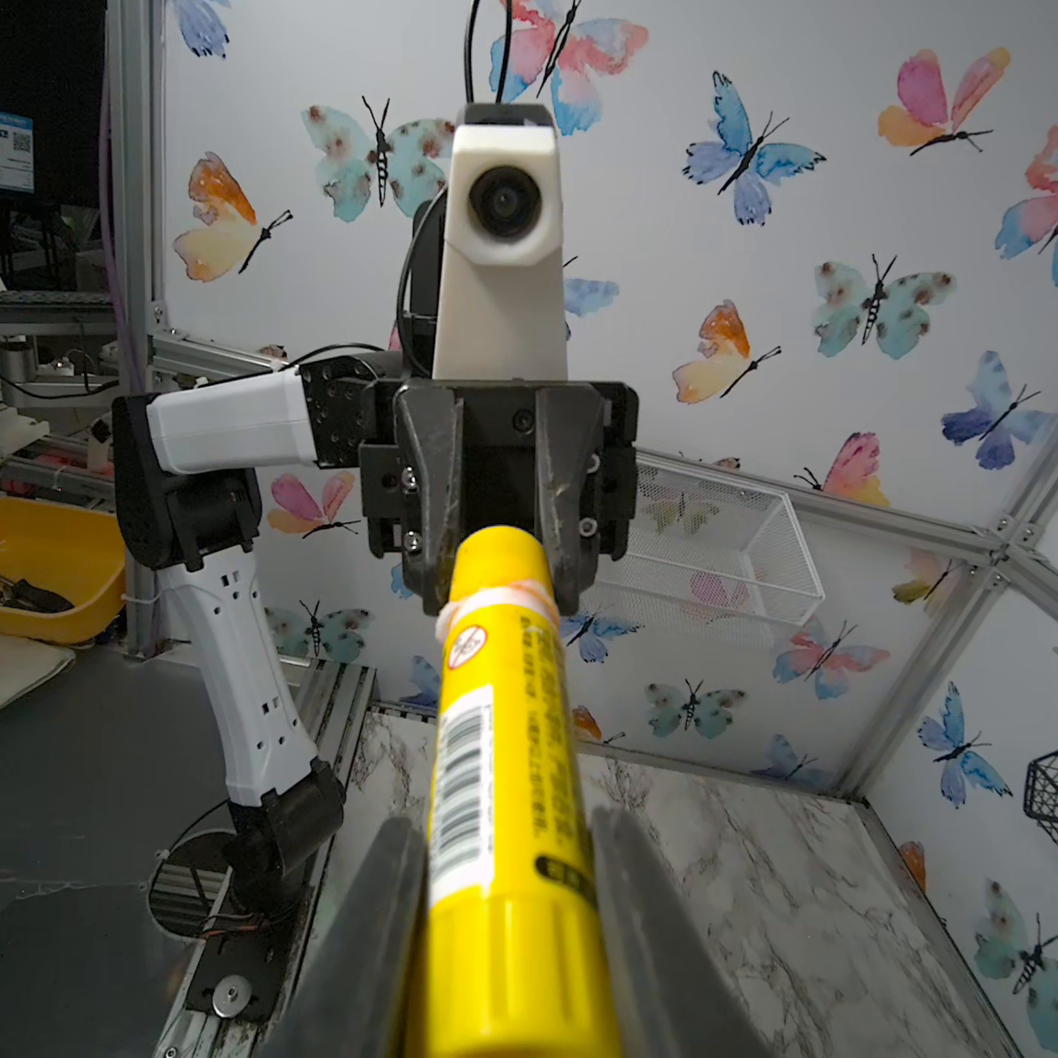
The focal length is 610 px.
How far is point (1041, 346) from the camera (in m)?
0.673
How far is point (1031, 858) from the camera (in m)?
0.676
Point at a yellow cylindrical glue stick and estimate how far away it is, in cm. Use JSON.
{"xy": [516, 979], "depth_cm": 6.0}
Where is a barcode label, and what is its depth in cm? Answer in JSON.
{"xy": [461, 838], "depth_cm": 7.5}
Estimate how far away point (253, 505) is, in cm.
50.4
